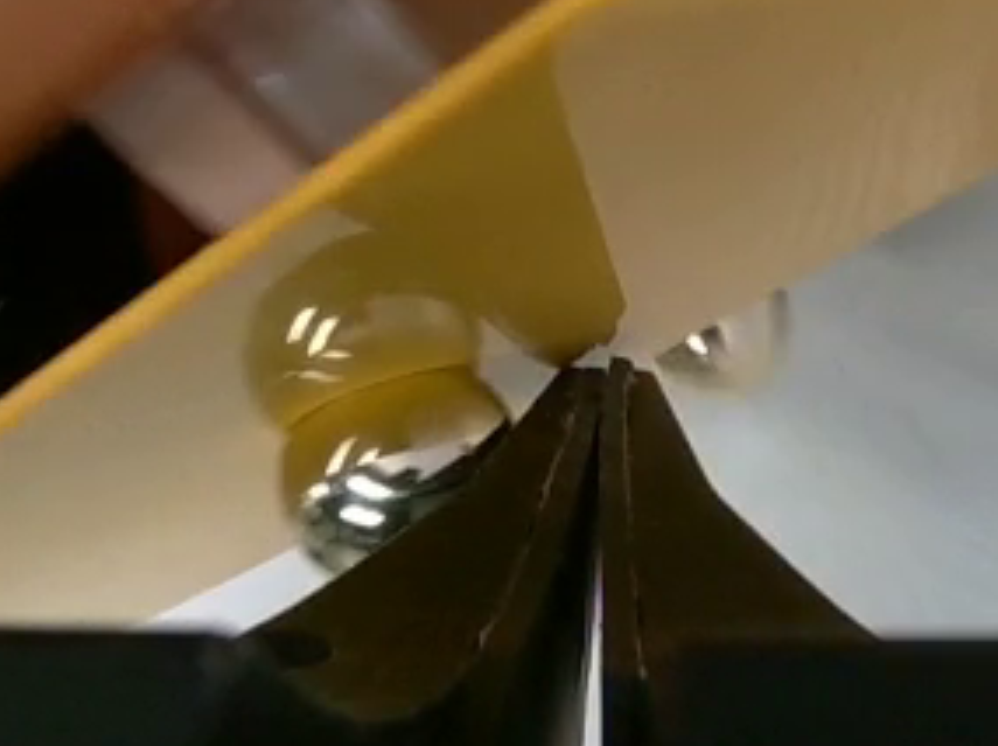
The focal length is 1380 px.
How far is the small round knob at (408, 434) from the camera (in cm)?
13.1
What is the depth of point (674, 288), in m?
0.145
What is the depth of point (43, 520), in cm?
13.9
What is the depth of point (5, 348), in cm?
16.6
